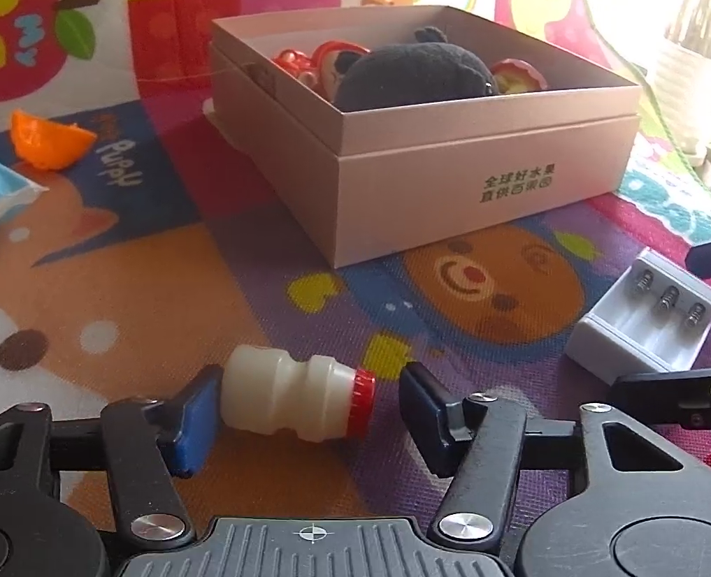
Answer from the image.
[request] How far into the scene is the charger, counting from the camera? (in m)
Not visible? Then just say "n/a".
[reply] around 0.192 meters
[request] Of the red cap and the spot at pixel [647, 87], is the latter farther from the camera? Not visible? Then just say "n/a".
[reply] yep
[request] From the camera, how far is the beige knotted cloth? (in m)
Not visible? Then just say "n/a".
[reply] n/a
